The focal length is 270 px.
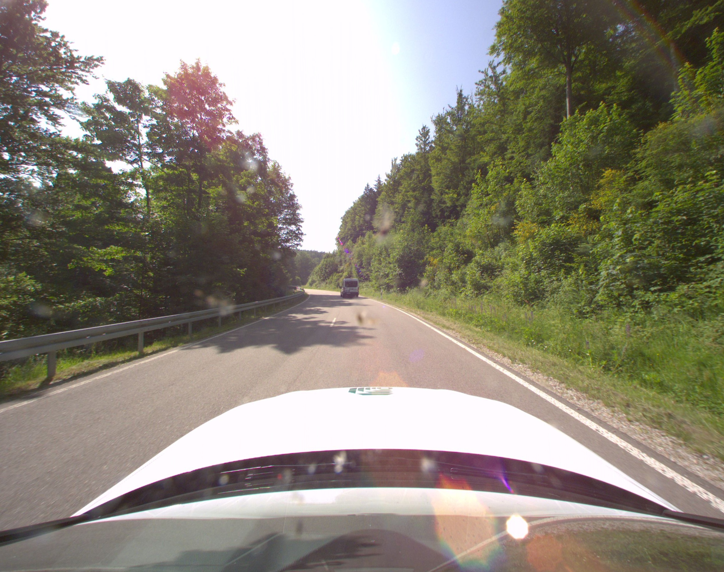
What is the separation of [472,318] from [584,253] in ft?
17.0

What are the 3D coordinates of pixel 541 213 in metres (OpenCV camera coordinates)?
(11.23, -4.52, 17.48)

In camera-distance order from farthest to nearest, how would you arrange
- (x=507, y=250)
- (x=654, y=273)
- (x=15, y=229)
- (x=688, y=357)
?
(x=507, y=250)
(x=15, y=229)
(x=654, y=273)
(x=688, y=357)

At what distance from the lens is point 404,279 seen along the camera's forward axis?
1256 inches

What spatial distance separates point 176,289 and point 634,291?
736 inches

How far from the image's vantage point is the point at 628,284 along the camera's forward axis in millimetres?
8555

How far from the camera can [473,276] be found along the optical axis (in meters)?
16.5

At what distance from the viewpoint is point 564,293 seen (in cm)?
947

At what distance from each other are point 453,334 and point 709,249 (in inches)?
263

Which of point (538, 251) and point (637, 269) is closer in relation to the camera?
point (637, 269)

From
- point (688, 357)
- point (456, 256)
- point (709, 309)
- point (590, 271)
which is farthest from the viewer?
point (456, 256)

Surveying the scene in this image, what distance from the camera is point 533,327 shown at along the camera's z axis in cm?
830

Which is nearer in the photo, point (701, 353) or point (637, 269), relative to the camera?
point (701, 353)

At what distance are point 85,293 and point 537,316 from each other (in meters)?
21.4

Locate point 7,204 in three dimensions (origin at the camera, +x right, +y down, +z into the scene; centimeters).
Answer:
(-1537, -335, 1157)

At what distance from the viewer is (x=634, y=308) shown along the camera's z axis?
725cm

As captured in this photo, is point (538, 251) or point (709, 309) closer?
point (709, 309)

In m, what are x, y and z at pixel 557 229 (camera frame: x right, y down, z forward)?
(8.45, -2.41, 11.99)

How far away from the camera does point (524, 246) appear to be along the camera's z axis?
13294mm

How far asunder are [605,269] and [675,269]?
168cm

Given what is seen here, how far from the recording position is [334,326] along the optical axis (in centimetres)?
1055

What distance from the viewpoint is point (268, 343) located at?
24.1 ft

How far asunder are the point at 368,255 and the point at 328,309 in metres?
43.3
